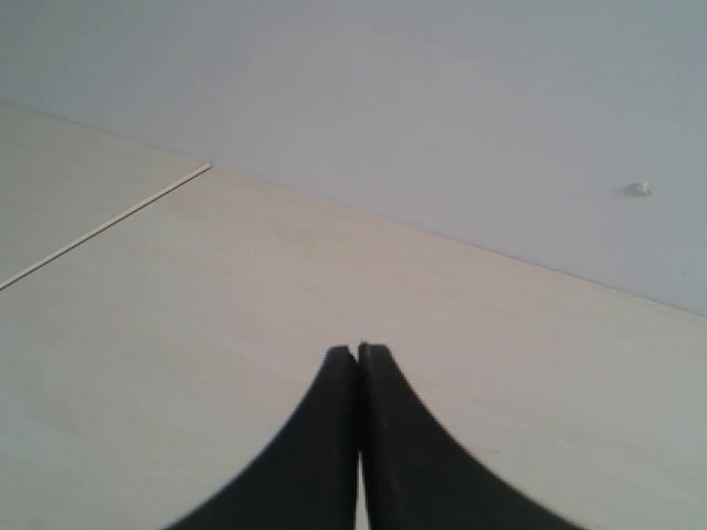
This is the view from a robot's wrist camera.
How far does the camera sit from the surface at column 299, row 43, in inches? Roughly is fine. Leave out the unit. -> 24
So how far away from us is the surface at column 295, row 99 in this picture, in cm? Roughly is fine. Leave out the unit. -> 64
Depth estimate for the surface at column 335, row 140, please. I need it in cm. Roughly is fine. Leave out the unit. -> 66
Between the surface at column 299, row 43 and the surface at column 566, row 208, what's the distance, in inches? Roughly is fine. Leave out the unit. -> 14
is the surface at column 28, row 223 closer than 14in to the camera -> No.
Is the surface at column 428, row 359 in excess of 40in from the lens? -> No.
